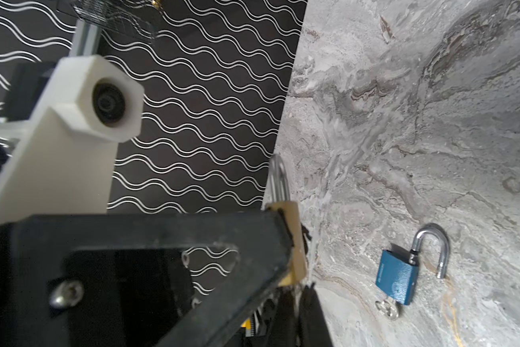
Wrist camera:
How far forward along the approach axis does the blue padlock near [397, 272] sit relative to the gripper's fingertips in cm? Number only.
11.5
Tell me whether the blue padlock near [397, 272] is left or right of the end effector.
right
